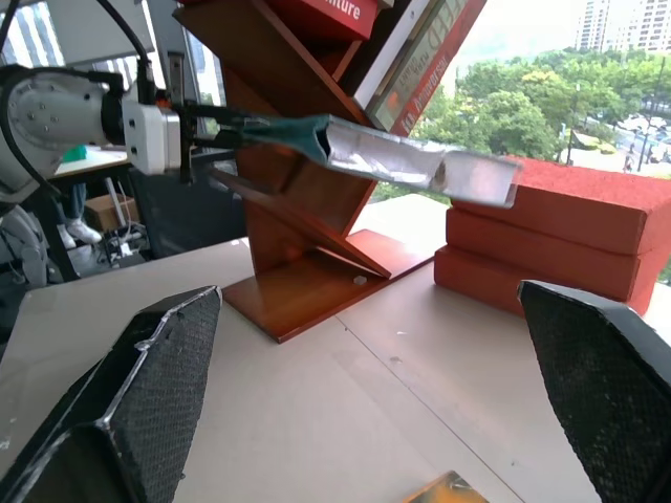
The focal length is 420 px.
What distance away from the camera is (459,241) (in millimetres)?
538

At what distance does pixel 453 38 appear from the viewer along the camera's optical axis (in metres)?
0.477

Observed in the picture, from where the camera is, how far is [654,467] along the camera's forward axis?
59 mm

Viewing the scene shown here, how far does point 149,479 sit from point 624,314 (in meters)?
0.084

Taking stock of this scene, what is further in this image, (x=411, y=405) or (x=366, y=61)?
(x=366, y=61)

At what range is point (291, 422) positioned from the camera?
37.1cm

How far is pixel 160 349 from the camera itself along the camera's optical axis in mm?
69

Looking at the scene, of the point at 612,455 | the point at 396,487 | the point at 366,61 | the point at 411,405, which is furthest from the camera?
the point at 366,61

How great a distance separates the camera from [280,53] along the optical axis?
0.410m

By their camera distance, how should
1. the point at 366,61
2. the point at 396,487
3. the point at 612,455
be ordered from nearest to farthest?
the point at 612,455 < the point at 396,487 < the point at 366,61

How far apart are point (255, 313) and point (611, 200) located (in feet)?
1.344

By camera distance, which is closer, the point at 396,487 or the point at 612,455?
the point at 612,455

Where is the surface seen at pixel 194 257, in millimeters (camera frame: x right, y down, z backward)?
(-243, 10, -737)

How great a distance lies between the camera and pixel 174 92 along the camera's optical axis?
0.357 meters

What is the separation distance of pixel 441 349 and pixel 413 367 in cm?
4.2

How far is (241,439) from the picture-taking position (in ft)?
1.177

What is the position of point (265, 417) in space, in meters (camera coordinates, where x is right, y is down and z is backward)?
(-0.059, 0.153, -0.379)

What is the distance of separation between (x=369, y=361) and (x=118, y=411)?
1.306ft

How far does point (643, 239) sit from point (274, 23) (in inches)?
15.57

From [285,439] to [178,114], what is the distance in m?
0.295

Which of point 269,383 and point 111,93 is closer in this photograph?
point 111,93

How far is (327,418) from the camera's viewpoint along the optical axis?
373 millimetres

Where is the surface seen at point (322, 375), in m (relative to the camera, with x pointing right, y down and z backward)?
(-0.008, 0.128, -0.424)
